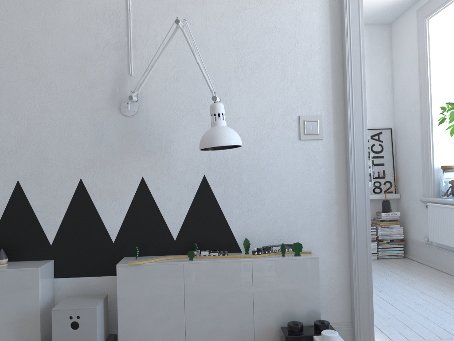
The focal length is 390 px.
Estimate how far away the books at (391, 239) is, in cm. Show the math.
Endpoints: (379, 240), (403, 239)
Physical size ~ 29.9 cm
Apparent size = sqrt((403 - 379)**2 + (240 - 239)**2) = 24 px
Distance from the camera = focal length * physical size / apparent size = 390 * 29.9 / 24 = 485.9 cm
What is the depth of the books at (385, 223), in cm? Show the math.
Endpoints: (371, 223), (399, 224)
Physical size ~ 34.3 cm
Apparent size = sqrt((399 - 371)**2 + (224 - 223)**2) = 28 px
Distance from the camera = focal length * physical size / apparent size = 390 * 34.3 / 28 = 477.7 cm
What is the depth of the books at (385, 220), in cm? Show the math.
Endpoints: (373, 220), (399, 220)
Physical size ~ 32.0 cm
Apparent size = 399 - 373 = 26 px
Distance from the camera = focal length * physical size / apparent size = 390 * 32.0 / 26 = 480.0 cm
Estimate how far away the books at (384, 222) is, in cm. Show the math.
Endpoints: (372, 222), (400, 222)
Physical size ~ 33.7 cm
Apparent size = 400 - 372 = 28 px
Distance from the camera = focal length * physical size / apparent size = 390 * 33.7 / 28 = 469.4 cm
